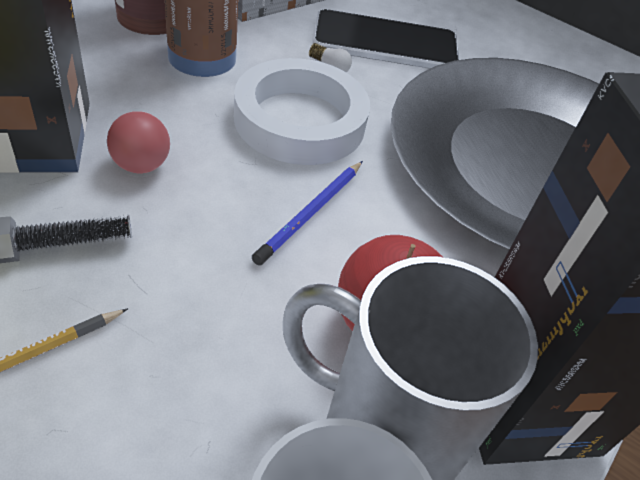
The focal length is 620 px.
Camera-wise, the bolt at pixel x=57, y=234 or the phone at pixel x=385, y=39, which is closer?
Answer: The bolt
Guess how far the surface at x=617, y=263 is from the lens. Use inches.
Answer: 8.8 inches
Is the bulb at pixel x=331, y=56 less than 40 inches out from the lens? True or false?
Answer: True
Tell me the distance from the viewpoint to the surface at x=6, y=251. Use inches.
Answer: 14.4 inches
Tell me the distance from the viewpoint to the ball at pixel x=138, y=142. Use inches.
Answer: 16.3 inches
